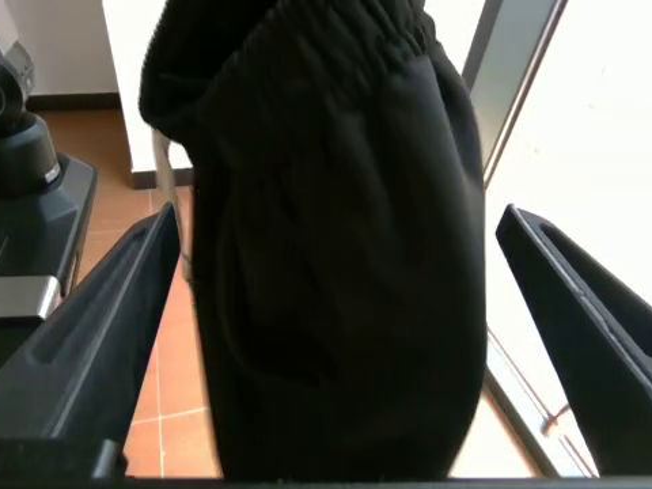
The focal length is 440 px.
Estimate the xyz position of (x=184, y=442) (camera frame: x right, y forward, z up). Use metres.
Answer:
(-0.366, 1.102, -0.510)

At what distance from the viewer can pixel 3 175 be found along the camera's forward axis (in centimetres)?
44.4

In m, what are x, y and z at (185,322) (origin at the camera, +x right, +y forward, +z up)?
(-0.445, 1.363, -0.248)

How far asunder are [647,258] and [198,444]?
1.146 metres

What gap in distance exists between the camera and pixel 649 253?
97.5cm

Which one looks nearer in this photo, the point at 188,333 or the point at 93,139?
the point at 188,333

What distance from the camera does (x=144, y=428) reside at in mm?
1115

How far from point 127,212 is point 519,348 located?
4.845ft

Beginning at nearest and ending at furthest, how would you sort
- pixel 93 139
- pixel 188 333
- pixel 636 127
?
pixel 636 127
pixel 188 333
pixel 93 139

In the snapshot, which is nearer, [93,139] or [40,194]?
[40,194]

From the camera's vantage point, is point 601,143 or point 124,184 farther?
point 124,184

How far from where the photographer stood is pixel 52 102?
2.191 m

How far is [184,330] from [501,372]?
37.95 inches

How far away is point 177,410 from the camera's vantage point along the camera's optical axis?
1.159 m

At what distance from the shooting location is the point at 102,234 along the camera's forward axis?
5.180 feet

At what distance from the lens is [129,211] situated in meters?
1.684

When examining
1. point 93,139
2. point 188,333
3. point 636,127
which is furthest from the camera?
point 93,139

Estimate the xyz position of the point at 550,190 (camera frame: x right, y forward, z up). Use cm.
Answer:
(59.3, 117.8, 14.1)

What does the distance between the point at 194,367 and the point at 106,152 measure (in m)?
1.232

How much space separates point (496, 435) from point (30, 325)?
3.824 ft

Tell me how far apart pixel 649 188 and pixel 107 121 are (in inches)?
88.18

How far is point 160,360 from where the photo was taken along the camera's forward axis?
4.119 ft

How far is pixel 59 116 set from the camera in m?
2.189
